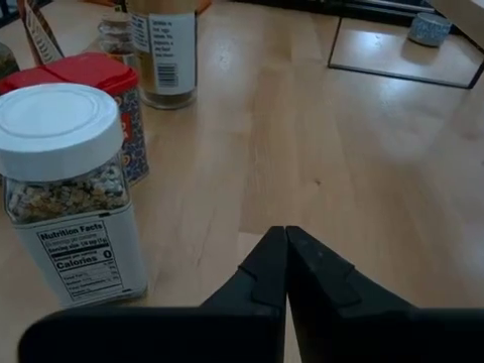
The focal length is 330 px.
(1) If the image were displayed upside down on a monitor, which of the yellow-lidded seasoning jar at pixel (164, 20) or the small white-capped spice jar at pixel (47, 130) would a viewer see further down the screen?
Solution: the yellow-lidded seasoning jar
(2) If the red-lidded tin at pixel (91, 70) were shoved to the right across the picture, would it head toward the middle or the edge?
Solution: the middle
